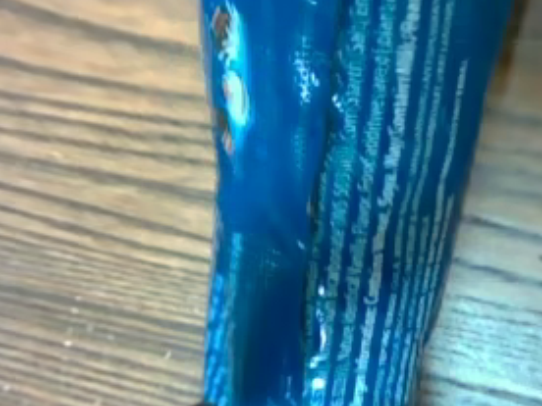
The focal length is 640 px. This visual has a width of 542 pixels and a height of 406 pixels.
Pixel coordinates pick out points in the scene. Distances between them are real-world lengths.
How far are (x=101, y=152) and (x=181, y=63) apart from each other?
0.029m

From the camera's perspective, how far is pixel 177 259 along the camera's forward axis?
0.498ft

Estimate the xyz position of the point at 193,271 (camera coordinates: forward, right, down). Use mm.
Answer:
(151, -17, 16)

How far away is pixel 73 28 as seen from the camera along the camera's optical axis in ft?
0.459

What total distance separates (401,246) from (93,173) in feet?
0.271

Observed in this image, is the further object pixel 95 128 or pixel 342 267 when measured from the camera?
pixel 95 128

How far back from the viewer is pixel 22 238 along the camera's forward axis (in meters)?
0.166

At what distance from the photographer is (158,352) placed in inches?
6.46

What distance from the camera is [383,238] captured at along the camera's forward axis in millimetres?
92

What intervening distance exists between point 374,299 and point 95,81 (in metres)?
0.080

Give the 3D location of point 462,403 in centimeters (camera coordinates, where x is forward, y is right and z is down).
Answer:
(13.8, 4.3, 4.5)

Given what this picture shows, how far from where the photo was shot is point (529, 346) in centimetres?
12.7

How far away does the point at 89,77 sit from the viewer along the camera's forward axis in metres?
0.143

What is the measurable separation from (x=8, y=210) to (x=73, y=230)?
1.7cm

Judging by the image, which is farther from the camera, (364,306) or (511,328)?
(511,328)

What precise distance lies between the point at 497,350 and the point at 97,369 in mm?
102

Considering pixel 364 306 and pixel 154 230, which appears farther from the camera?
pixel 154 230

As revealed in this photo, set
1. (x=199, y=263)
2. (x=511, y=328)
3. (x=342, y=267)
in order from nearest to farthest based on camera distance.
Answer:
(x=342, y=267) → (x=511, y=328) → (x=199, y=263)

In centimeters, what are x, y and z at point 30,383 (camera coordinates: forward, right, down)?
(18.4, -6.3, 4.8)

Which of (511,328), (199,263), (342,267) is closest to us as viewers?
(342,267)

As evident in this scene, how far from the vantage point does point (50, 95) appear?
148 millimetres

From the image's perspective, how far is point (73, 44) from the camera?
14.1 centimetres

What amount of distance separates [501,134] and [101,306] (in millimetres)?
105
